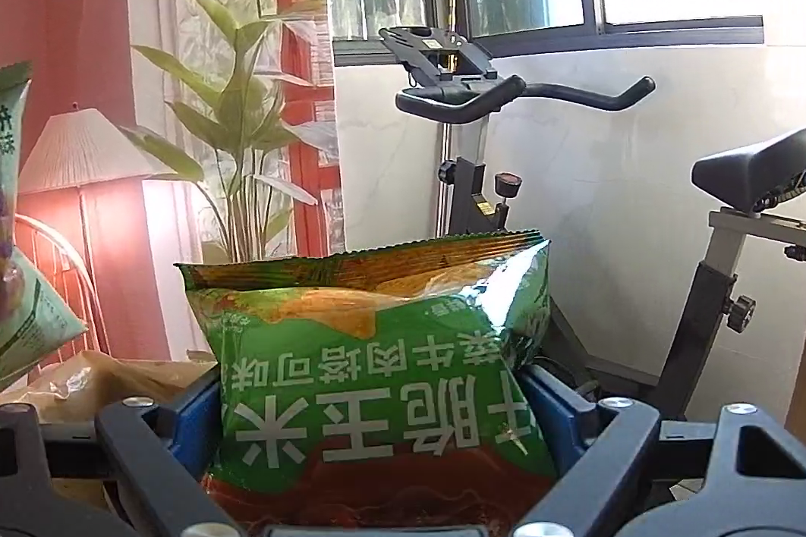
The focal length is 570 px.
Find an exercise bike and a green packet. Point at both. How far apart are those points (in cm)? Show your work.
Exercise bike: at (457, 86), depth ≈ 107.1 cm
Green packet: at (373, 400), depth ≈ 10.6 cm
Difference across the image ≈ 36.3 cm
Depth difference = 107.1 - 10.6 = 96.5 cm
Distance = √(difference across the image² + depth difference²) = √(36.3² + 96.5²) = 103.1 cm
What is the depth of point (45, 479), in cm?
6.2
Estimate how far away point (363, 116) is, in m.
1.450
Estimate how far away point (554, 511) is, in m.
0.061
